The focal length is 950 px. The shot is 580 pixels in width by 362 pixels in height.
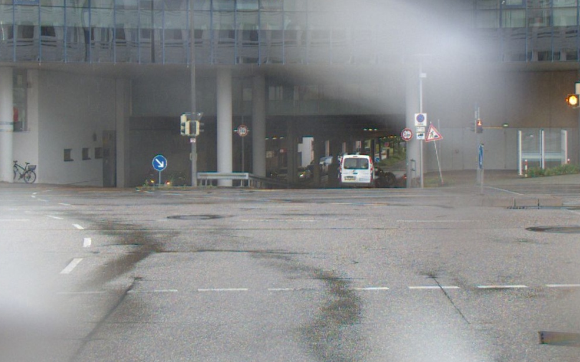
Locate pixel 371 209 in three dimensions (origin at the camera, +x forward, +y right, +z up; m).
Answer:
(21.39, 1.80, -0.59)

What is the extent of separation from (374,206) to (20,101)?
101 ft

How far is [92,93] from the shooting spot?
2181 inches

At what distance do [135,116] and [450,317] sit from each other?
56.3 metres

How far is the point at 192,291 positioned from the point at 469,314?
2747 mm

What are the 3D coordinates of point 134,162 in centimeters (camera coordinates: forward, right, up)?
(6233, -1028, 113)

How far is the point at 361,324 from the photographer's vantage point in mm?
7868

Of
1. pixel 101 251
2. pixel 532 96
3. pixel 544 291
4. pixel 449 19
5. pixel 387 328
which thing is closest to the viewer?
pixel 387 328

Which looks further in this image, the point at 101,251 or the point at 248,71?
the point at 248,71

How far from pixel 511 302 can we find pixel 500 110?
47993mm

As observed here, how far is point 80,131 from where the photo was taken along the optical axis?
53.7m

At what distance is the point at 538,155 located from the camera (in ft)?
167

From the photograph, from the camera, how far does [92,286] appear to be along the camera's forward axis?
384 inches

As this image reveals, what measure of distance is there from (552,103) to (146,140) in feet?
86.6

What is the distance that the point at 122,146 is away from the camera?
194 ft

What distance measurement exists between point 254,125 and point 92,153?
9.87 meters

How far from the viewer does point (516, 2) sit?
47.8 meters

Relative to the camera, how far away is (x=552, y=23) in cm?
4758

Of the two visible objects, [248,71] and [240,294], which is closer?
[240,294]

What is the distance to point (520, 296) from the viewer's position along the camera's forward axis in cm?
909

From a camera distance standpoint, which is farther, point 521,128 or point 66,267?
point 521,128

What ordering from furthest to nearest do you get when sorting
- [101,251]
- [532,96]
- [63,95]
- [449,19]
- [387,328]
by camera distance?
[532,96], [63,95], [449,19], [101,251], [387,328]

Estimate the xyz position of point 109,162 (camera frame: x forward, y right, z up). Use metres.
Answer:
(58.25, -11.16, 1.04)
